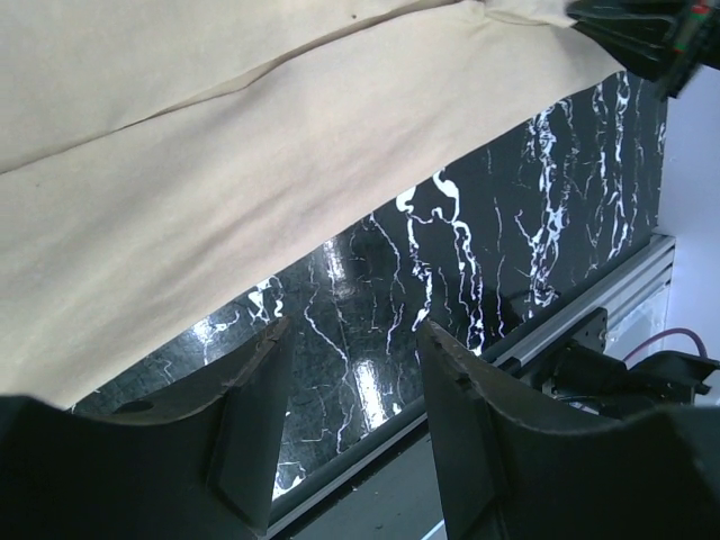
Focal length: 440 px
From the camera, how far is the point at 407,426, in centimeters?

approx. 39.5 centimeters

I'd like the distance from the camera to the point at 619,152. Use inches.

approx. 19.7 inches

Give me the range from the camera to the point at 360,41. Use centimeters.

approx. 26.7 centimeters

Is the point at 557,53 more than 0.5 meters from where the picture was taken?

no

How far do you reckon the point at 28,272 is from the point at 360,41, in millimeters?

approx. 220 millimeters

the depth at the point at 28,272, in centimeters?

approx. 20.2 centimeters

